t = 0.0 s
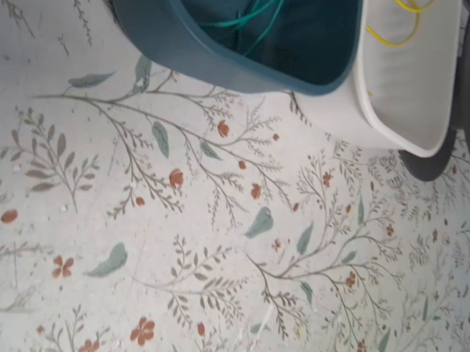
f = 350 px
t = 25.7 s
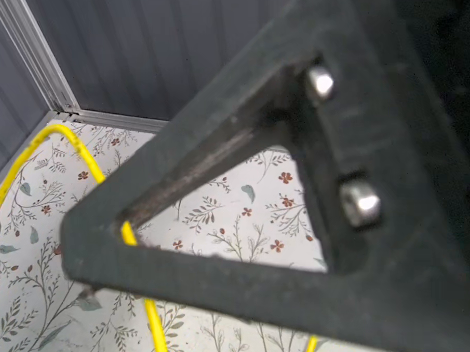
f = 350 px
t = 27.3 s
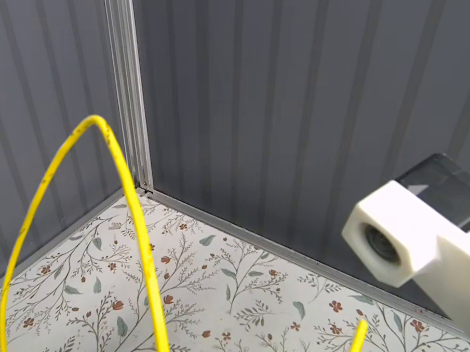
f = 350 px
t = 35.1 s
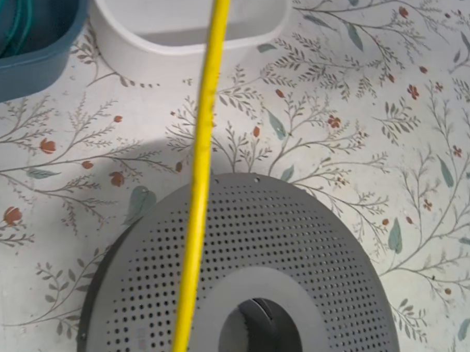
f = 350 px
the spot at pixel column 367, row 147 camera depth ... 0.390 metres.
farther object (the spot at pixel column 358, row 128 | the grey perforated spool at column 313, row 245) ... The spot at pixel column 358, row 128.
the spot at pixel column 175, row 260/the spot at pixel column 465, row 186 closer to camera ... The spot at pixel column 175, row 260.
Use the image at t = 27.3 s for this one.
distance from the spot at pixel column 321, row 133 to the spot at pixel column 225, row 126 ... 0.158 metres.
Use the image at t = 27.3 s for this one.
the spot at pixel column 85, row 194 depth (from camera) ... 0.654 metres.
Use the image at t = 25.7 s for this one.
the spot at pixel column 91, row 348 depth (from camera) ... 0.348 metres.
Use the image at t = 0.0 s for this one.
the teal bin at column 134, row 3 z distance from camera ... 0.170 metres.
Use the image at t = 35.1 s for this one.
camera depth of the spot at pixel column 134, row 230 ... 0.187 metres.
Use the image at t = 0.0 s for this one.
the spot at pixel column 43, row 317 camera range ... 0.168 metres.
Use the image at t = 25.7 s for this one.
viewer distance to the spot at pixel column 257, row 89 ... 0.073 metres.
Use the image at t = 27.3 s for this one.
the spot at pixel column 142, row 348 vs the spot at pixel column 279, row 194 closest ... The spot at pixel column 142, row 348.
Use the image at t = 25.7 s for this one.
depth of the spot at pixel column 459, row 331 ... 0.056 metres.
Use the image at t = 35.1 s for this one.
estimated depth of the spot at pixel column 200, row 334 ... 0.191 metres.
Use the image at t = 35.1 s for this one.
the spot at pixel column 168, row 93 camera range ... 0.298 metres.
